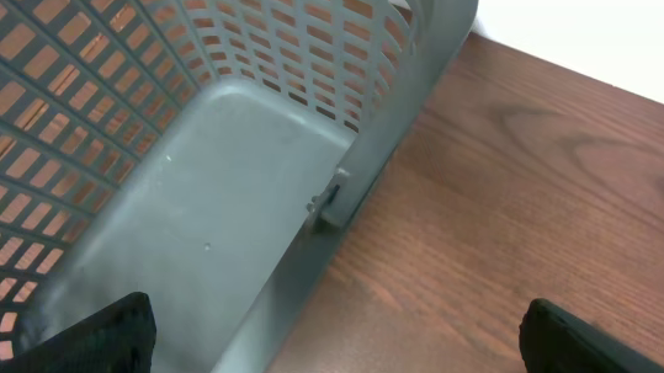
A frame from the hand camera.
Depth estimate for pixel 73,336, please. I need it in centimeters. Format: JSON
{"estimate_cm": 7.2}
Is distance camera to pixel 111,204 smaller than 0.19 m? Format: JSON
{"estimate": false}
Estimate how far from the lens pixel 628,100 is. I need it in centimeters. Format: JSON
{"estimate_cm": 46.2}
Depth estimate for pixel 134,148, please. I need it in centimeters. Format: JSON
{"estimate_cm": 42.6}
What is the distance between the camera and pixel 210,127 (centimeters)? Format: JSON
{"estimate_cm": 46.4}
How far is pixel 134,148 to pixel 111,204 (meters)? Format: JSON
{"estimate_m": 0.067}
